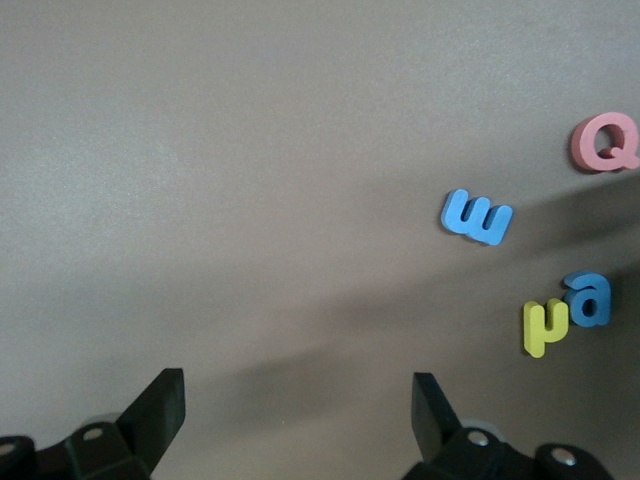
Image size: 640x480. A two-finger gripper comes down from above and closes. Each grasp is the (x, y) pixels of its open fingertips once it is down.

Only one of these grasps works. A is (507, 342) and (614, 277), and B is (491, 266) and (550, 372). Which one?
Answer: A

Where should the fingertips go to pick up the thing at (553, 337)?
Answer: [[498, 322], [628, 303]]

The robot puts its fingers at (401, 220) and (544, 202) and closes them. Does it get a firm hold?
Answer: Yes

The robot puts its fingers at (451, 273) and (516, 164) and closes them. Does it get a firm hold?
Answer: Yes

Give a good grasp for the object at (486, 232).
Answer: [[458, 253], [489, 179]]

